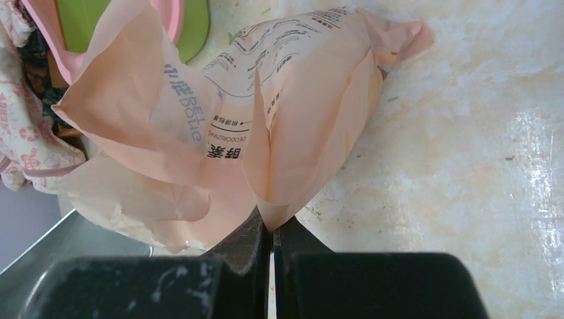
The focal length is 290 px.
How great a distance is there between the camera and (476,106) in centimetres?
26.4

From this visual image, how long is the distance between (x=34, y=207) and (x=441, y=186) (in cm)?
91.6

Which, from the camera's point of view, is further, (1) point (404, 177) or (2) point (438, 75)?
(1) point (404, 177)

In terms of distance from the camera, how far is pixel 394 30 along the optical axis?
284mm

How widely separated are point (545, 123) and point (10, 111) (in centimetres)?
77.2

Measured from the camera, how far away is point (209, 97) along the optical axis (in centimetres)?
18.1

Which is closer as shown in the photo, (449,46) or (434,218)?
(449,46)

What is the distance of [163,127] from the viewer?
0.17m

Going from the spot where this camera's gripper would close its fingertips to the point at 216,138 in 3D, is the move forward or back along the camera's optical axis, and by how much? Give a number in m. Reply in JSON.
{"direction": "forward", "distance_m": 0.024}

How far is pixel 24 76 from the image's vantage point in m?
0.56

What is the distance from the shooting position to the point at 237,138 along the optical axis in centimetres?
17.0

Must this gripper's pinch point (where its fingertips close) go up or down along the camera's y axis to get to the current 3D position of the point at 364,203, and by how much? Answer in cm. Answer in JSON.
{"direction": "down", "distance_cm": 2.8}

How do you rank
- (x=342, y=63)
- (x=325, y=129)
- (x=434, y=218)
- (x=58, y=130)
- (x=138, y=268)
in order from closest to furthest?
(x=138, y=268) → (x=325, y=129) → (x=342, y=63) → (x=434, y=218) → (x=58, y=130)

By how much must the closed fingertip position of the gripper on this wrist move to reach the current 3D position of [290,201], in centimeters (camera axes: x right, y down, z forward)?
(0.8, -0.4, -2.9)

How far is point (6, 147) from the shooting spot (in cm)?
54.3

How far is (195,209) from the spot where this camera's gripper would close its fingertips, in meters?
0.05

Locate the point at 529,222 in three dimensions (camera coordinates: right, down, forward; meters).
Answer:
(0.219, 0.055, 0.252)

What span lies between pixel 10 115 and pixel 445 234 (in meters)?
0.72

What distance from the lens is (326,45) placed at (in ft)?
0.59

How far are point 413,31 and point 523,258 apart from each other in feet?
0.77

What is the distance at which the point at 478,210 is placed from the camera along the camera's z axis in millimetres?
271

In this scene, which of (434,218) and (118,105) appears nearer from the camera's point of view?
(118,105)

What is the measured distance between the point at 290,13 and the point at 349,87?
0.753 ft

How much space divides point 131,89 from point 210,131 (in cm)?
4.9

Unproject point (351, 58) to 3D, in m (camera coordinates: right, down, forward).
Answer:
(0.045, -0.067, 0.186)

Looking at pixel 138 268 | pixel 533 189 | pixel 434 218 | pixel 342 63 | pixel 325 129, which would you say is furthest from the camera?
pixel 434 218

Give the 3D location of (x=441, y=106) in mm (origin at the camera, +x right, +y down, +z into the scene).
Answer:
(155, -53, 278)
